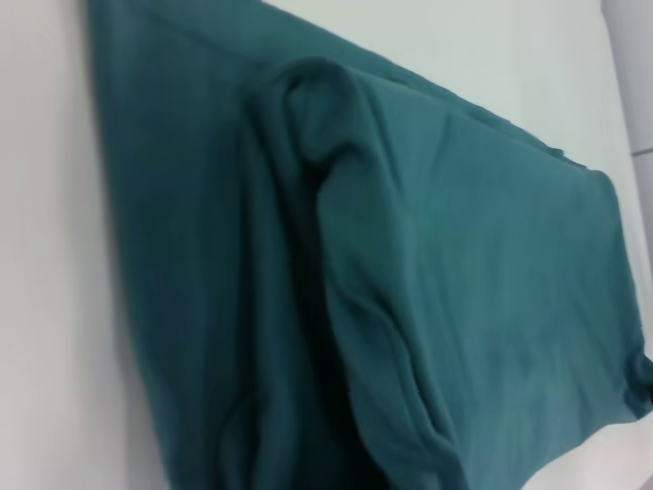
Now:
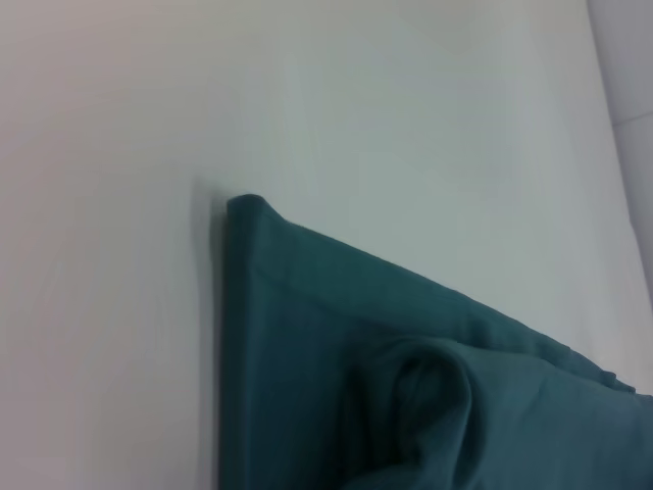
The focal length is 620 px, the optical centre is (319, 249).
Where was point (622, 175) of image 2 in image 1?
out of view
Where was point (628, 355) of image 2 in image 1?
[589, 143]
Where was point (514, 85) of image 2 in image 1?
out of view
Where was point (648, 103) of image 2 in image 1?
out of view
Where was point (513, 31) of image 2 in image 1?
out of view
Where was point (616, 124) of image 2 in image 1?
out of view
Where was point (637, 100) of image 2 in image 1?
out of view
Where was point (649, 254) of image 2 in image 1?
[624, 48]
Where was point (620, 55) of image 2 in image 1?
out of view
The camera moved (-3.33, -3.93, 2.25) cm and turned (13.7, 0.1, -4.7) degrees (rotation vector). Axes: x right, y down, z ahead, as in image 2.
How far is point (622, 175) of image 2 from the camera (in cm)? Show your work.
In image 1: out of view, so can't triangulate
Estimated depth ≈ 97.9 cm
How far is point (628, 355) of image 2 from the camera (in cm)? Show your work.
In image 1: (589, 143)
Lens distortion: small
Corrected for the turn = (589, 143) rotated by (-13.7, -0.1, 4.7) degrees = (587, 314)
Disparity in x = 587 − 628 = -41 px
Pixels from centre = 587 − 319 = 268 px
Depth = (focal length × move right − pixels from centre × move ahead) / disparity = (620 × (-3.33) − 268 × 2.25) / (-41) = (-2064.6 − 603) / (-41) = -2667.6 / (-41) = 65.1 cm
